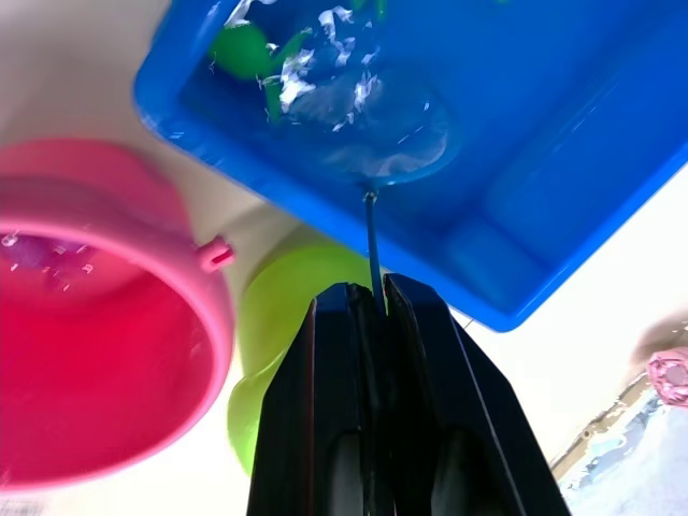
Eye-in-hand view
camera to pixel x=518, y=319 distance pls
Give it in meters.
Approximately 0.212 m.
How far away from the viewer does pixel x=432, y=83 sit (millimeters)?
Approximately 195 mm.
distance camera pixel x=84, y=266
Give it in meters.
Approximately 0.191 m.
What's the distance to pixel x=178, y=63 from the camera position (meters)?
Approximately 0.105 m.
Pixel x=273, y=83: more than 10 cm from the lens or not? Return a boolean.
True
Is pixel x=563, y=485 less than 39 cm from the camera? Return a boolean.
False
